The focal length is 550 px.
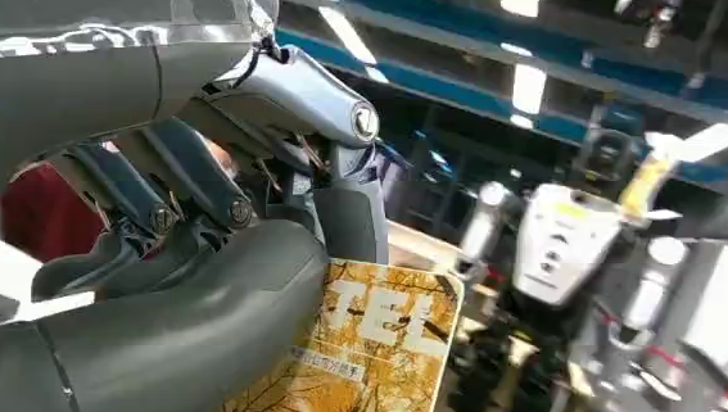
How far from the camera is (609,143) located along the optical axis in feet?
5.491

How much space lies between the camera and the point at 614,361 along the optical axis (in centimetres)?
160.4

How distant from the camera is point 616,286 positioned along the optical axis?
1625 mm

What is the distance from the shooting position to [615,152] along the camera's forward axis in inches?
65.37

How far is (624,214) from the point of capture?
5.229 feet

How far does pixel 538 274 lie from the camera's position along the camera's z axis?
5.345ft

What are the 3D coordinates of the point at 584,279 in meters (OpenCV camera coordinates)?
(0.637, 0.213, 1.621)

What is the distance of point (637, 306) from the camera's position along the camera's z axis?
1.557 metres

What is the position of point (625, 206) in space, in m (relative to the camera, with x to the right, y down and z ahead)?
(0.745, 0.001, 1.609)

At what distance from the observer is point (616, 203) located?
162.8cm

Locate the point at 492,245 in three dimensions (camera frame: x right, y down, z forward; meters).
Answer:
(0.416, 0.132, 1.821)

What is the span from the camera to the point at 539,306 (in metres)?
1.673
